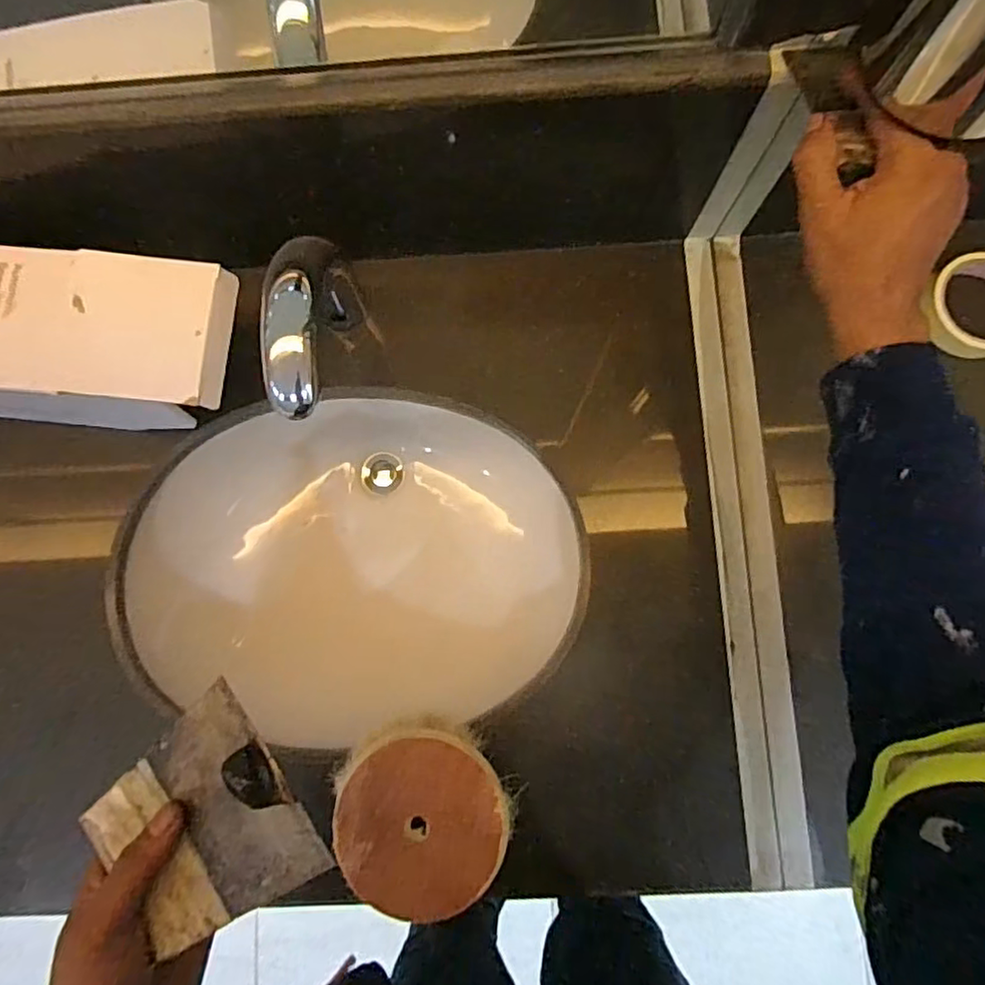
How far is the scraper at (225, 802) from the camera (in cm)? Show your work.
Edges: (183, 714), (286, 896)
Physical span ≈ 10.9 cm
Span in pixels = sqrt((286 - 183)^2 + (896 - 714)^2) = 209 px
Focal length ≈ 620 px
Depth = focal length * physical span / span in pixels = 620 * 10.9 / 209 = 32.3 cm
